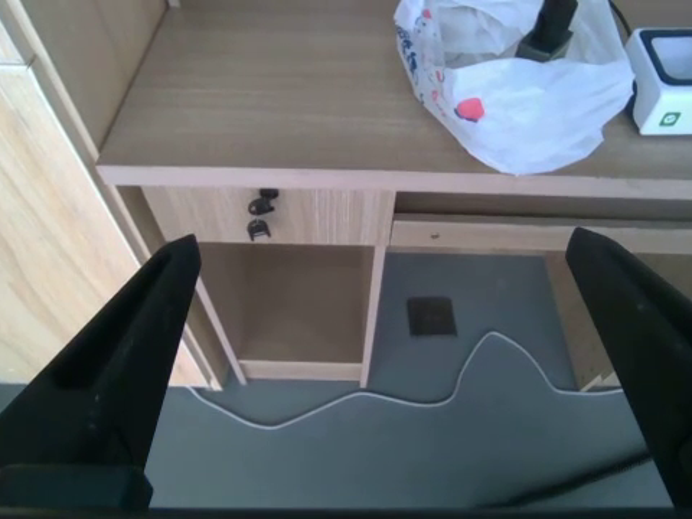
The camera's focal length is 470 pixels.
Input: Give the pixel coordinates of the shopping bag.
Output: (509, 80)
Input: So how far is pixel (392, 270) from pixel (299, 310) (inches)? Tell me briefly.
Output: The 3D distance between pixel (392, 270) and pixel (299, 310) comes to 13.3 in.
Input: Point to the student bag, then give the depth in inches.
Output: I don't see any student bag in this image.
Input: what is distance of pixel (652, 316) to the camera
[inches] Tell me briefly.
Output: Measured from the camera, pixel (652, 316) is 3.8 in away.
